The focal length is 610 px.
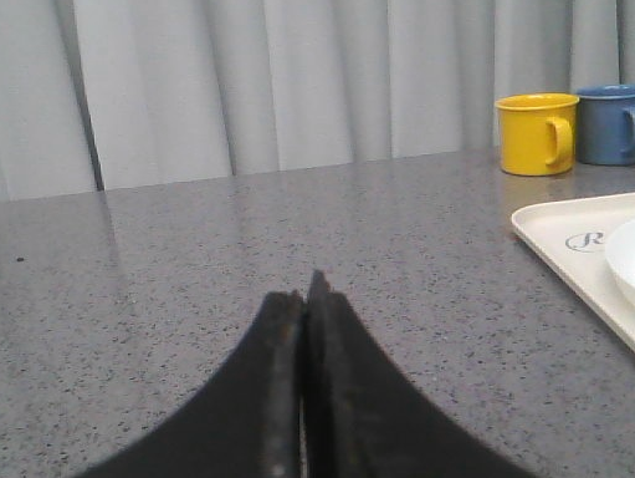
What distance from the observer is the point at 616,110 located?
1.897 feet

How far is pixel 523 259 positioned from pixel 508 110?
227mm

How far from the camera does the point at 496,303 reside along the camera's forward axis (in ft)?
1.181

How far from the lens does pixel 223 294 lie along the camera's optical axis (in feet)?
1.351

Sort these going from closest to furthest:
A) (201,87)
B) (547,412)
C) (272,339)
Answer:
(272,339) → (547,412) → (201,87)

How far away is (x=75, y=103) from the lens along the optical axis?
68.9 centimetres

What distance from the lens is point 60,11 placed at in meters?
0.662

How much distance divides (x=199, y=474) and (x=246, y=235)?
46.2cm

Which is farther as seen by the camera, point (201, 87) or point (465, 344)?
point (201, 87)

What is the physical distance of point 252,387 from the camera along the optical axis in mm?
83

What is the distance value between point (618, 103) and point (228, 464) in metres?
0.608

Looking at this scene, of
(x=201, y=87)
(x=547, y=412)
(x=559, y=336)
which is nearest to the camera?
(x=547, y=412)

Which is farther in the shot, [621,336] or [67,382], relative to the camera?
[67,382]

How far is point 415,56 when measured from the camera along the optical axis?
68.7 cm

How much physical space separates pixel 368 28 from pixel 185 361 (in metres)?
0.479

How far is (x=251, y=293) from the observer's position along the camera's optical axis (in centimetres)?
40.9

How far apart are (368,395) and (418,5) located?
659 mm

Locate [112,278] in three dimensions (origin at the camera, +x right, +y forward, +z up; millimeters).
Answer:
(-155, 462, -29)

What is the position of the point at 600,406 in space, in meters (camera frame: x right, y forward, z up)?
(0.120, 0.268, -0.070)

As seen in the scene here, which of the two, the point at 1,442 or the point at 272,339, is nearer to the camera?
the point at 272,339

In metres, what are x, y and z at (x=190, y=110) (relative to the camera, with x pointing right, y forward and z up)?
(-0.146, 0.689, 0.147)

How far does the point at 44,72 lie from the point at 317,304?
0.660 m

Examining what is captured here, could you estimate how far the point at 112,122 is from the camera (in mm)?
689
